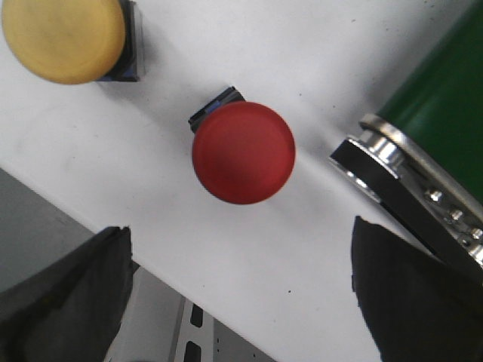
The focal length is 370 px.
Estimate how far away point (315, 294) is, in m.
0.23
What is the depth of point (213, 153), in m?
0.13
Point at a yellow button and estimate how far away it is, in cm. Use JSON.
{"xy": [69, 41], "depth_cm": 12.0}
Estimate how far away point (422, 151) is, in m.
0.14
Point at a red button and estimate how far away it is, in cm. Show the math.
Position in the image: (244, 145)
Opposite edges: (192, 153), (294, 153)
Apparent size = 294 − 192 = 102 px
Actual size ≈ 3.7 cm
Distance from the camera = focal length × actual size / apparent size = 370 × 3.7 / 102 = 13.4 cm
